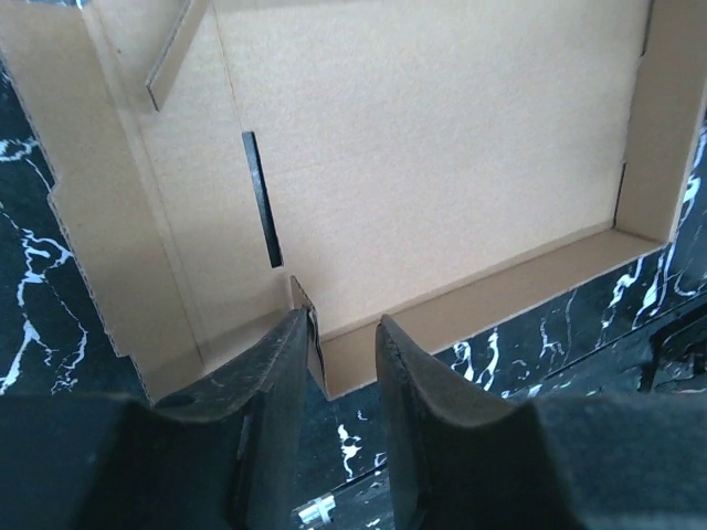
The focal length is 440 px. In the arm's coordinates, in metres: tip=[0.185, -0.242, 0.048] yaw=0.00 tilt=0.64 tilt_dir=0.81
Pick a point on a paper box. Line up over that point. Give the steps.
Paper box: at (442, 144)
Going straight down, the gripper lands at: (305, 285)
Gap right in the image ~ 0.061 m
Gap up in the image ~ 0.052 m
Image right, in the arm's axes = (cos(yaw), sin(yaw)) = (cos(0.00), sin(0.00)) = (1.000, 0.000)
Image up, in the arm's axes = (-sin(yaw), cos(yaw)) = (0.000, 1.000)
Move = gap right * image right + gap up * image up = 0.061 * (1.000, 0.000) + 0.052 * (0.000, 1.000) = (0.061, 0.052) m
Goal = tip + move = (0.185, -0.242) + (0.061, 0.052) = (0.246, -0.190) m
Length of the move = sqrt(0.061**2 + 0.052**2) = 0.080 m
Lined up to begin with (within 0.02 m)? 0.080 >= 0.02, so no
